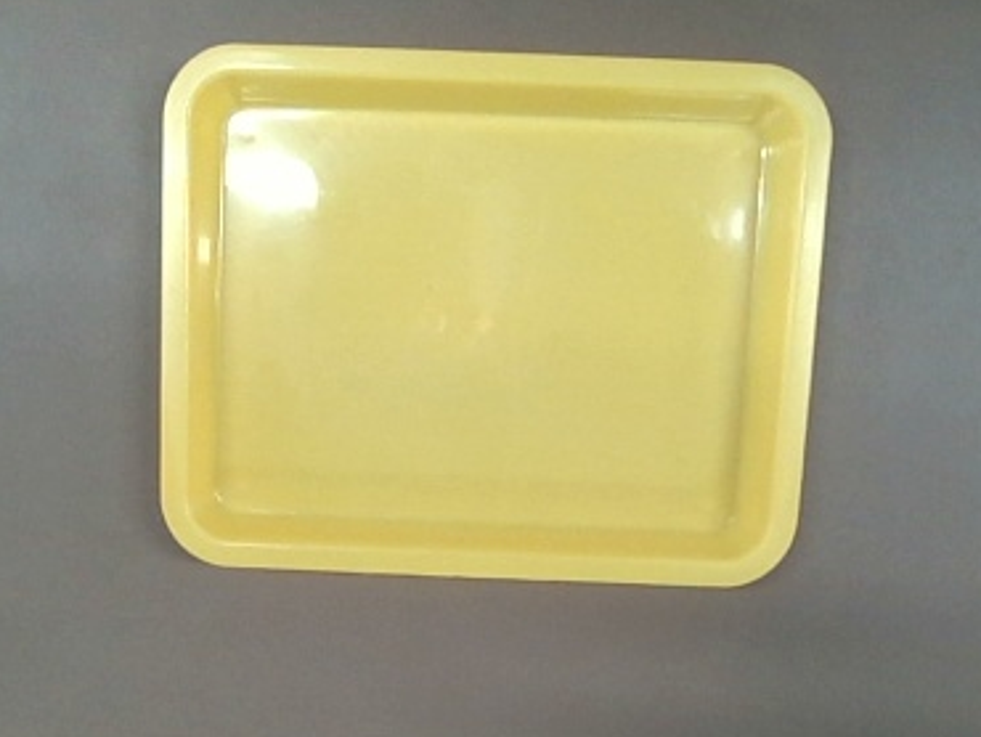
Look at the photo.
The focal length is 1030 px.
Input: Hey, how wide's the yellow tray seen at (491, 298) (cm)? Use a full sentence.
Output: Edge to edge, the yellow tray seen at (491, 298) spans 33.8 cm.
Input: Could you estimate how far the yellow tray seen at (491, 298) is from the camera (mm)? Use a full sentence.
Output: From the lens, the yellow tray seen at (491, 298) is about 551 mm away.
